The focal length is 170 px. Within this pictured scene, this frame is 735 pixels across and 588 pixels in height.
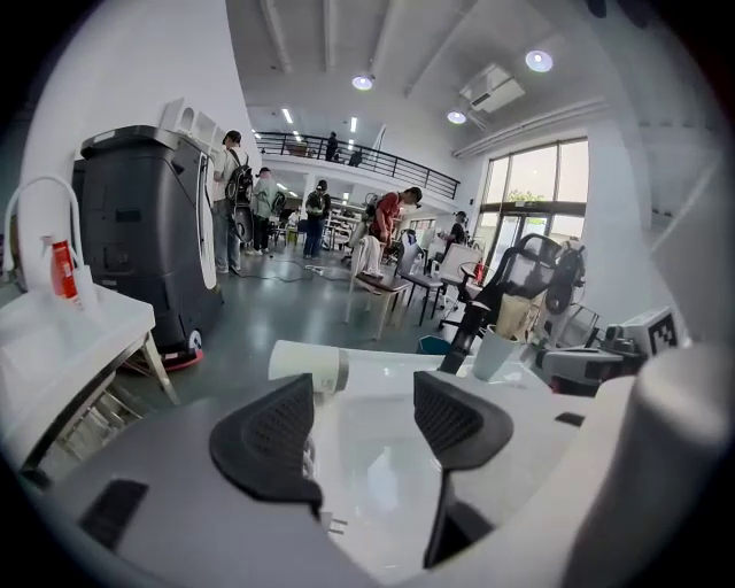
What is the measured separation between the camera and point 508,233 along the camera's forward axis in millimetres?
4303

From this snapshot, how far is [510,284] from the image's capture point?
1040mm

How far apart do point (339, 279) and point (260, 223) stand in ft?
5.918

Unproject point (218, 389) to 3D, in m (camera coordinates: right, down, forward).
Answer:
(-0.651, 0.440, 0.560)

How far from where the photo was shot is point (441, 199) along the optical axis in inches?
238.89

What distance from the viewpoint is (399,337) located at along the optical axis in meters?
1.390

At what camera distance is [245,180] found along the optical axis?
1434mm

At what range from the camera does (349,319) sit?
4.894 feet

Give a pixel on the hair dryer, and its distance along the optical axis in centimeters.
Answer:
[307,366], 22.1 centimeters

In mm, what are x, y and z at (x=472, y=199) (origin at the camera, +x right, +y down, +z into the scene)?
(3991, -3439, 5497)

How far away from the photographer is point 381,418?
25.4 centimetres

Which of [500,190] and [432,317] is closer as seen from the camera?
[432,317]

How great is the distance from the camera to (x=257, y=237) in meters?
2.720

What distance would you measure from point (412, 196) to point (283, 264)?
212.6cm

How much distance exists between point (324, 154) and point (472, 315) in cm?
674.8

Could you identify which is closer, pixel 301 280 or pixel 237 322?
pixel 237 322

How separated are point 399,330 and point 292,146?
21.750 feet

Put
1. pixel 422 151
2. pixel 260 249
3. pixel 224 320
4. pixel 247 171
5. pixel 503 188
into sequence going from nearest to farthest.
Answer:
pixel 224 320 → pixel 247 171 → pixel 260 249 → pixel 503 188 → pixel 422 151
